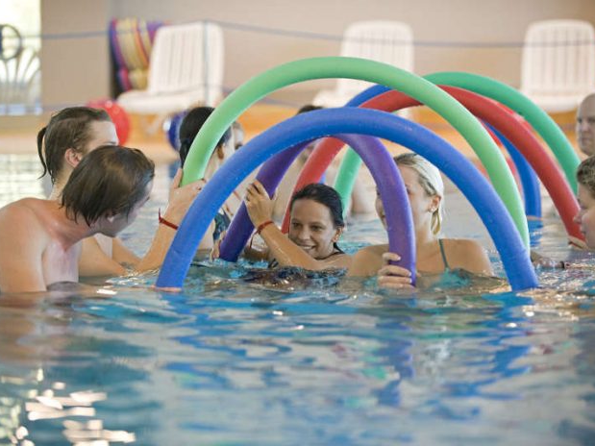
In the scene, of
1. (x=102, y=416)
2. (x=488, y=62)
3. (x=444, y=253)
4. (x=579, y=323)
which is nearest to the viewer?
(x=102, y=416)

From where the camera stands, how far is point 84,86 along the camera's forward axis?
89.4 ft

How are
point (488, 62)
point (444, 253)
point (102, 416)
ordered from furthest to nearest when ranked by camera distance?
point (488, 62)
point (444, 253)
point (102, 416)

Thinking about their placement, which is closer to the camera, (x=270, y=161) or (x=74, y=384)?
(x=74, y=384)

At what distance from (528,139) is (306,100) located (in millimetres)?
17455

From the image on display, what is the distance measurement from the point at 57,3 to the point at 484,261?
20.2 meters

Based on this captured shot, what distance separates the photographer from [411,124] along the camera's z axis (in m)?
7.08

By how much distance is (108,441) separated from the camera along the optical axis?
15.9 feet

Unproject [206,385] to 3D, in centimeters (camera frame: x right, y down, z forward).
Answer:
(-29, 51, 555)

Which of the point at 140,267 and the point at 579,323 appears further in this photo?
the point at 140,267

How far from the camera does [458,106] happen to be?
7.60 m

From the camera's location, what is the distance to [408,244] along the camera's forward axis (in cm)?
744

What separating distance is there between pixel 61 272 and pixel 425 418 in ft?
9.35

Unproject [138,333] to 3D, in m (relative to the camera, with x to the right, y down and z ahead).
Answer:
(-0.59, 0.41, 6.62)

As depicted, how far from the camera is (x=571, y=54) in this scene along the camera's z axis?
24000mm

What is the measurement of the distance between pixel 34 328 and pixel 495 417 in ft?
7.40

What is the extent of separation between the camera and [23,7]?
2913 centimetres

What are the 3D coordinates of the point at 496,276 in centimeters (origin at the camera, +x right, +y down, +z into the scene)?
(92, 25, 817)

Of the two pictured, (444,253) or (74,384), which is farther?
(444,253)

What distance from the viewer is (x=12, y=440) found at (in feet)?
15.9

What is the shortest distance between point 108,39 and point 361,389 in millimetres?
22111

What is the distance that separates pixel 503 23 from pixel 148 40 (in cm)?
539

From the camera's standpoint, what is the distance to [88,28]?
89.1 ft
